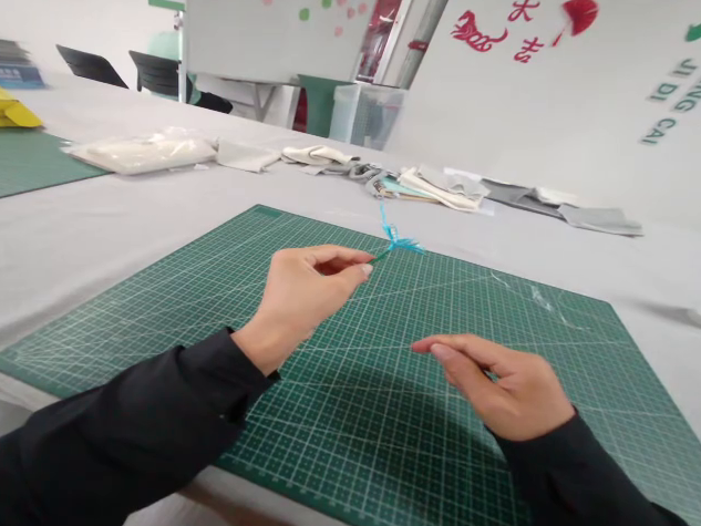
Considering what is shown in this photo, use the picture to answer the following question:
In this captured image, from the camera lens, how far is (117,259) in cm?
39.0

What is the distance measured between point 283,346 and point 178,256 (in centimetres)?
28.1

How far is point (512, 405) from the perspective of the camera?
9.25 inches

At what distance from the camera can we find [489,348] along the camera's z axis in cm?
25.8

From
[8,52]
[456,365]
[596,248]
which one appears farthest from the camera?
[8,52]

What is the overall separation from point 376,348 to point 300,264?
0.560 ft

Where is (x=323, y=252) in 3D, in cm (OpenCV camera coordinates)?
(-2.3, -1.2, 27.5)

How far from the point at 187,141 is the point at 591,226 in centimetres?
101.6

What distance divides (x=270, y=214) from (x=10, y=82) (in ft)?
4.137

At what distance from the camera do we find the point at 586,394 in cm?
39.2

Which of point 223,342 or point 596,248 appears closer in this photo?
point 223,342

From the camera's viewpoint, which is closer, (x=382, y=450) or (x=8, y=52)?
(x=382, y=450)

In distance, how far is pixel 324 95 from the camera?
6.726 feet

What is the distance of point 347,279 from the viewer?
0.837 feet

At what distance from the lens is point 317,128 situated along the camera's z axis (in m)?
2.076

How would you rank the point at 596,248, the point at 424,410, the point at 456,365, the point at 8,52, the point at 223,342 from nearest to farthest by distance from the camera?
1. the point at 223,342
2. the point at 456,365
3. the point at 424,410
4. the point at 596,248
5. the point at 8,52

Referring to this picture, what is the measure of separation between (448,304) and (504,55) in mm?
2727

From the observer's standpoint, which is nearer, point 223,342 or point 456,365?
point 223,342

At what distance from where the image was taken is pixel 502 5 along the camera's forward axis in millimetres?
2004

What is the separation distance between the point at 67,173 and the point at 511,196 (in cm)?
106.2

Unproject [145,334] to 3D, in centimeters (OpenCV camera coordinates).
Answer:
(-19.6, 8.9, 31.2)

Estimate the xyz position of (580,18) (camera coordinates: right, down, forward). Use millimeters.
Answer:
(1280, -1811, 1964)

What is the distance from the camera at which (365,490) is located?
24.7 cm
